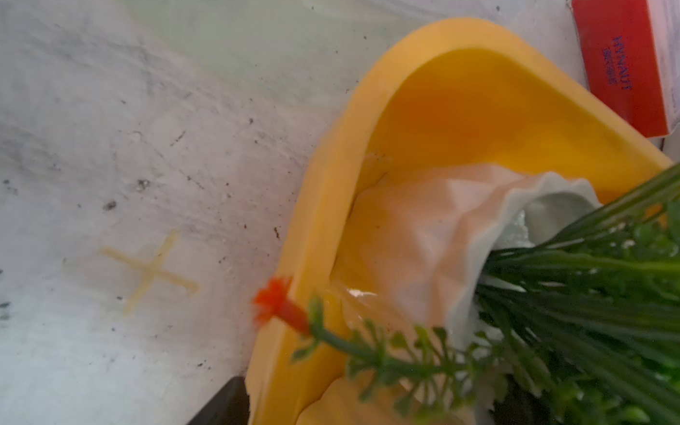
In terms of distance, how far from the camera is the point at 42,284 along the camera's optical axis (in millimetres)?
117

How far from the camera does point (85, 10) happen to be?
0.380 ft

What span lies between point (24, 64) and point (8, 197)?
39 millimetres

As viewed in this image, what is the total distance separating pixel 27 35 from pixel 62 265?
0.222 ft

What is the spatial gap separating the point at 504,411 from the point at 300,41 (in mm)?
142

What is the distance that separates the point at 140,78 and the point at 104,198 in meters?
0.04

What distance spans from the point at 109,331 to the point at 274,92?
0.10 meters

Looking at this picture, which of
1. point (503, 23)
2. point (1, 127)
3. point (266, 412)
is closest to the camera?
point (266, 412)

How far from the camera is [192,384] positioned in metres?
0.14

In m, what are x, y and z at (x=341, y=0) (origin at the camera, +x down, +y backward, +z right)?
(-0.089, -0.147, 0.002)

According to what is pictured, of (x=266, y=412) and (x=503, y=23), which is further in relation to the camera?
(x=503, y=23)

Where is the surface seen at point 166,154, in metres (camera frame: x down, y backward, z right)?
(-0.020, -0.127, -0.062)

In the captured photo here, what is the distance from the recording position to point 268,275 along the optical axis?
5.67 inches

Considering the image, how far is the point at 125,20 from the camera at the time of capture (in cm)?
12.0

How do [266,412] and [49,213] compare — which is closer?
[266,412]

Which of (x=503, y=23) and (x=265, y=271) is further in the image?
(x=503, y=23)

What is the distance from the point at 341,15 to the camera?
14.7 cm

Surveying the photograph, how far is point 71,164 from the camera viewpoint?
11.8 cm

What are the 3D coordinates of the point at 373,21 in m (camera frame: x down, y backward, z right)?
(-0.085, -0.153, 0.016)

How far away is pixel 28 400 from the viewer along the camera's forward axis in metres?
0.12

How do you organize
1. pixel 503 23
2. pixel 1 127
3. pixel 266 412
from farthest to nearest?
pixel 503 23 > pixel 1 127 > pixel 266 412

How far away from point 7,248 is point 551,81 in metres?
0.18

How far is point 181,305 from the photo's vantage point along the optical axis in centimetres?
13.2
